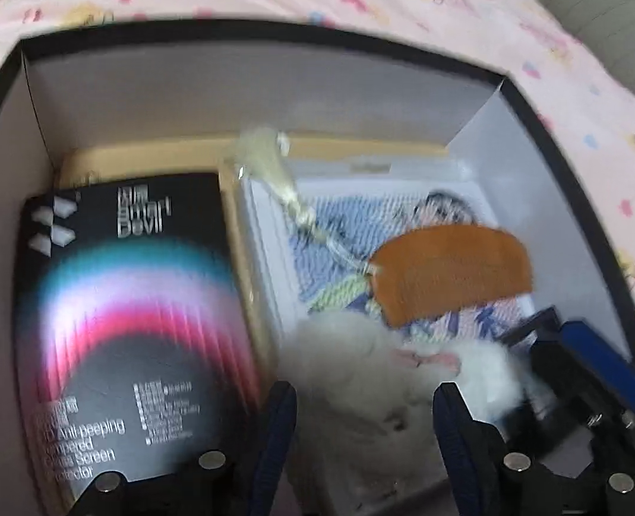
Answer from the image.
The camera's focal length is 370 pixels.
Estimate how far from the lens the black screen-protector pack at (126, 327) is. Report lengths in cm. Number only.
12.5
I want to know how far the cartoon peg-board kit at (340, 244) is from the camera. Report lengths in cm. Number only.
17.5
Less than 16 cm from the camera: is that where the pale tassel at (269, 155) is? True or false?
false
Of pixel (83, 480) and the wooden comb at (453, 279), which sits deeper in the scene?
wooden comb at (453, 279)
